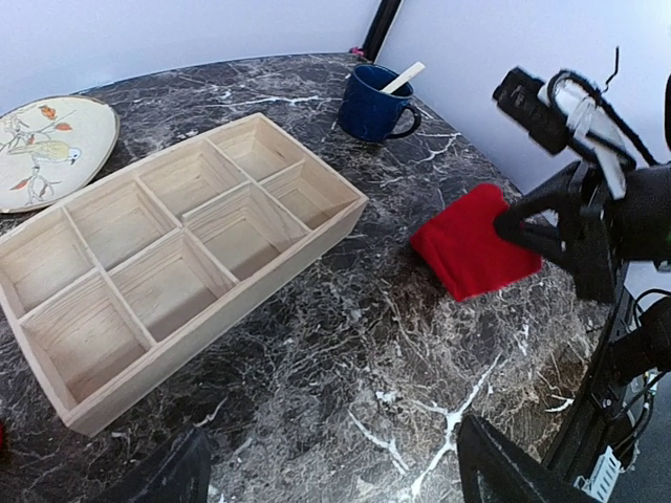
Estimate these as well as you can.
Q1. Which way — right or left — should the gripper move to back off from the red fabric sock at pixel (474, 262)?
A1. Left.

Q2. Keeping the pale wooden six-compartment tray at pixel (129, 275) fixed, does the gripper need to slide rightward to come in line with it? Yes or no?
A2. No.

